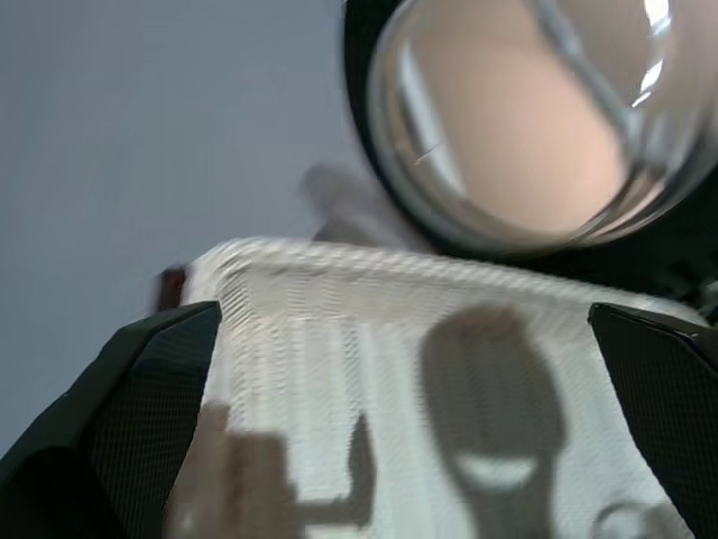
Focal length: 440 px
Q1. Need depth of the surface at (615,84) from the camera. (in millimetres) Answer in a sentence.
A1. Relative to the camera, the surface at (615,84) sits at a depth of 311mm.

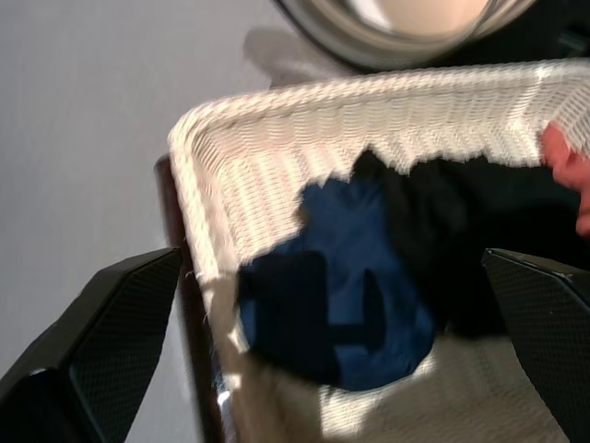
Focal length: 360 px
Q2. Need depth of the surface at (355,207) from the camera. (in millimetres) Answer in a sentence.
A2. Relative to the camera, the surface at (355,207) sits at a depth of 276mm.

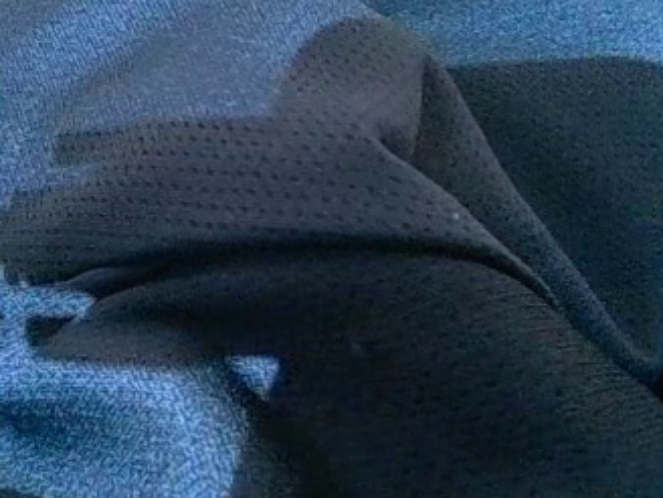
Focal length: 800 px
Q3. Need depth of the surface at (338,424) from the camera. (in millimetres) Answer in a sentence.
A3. Relative to the camera, the surface at (338,424) sits at a depth of 73mm.

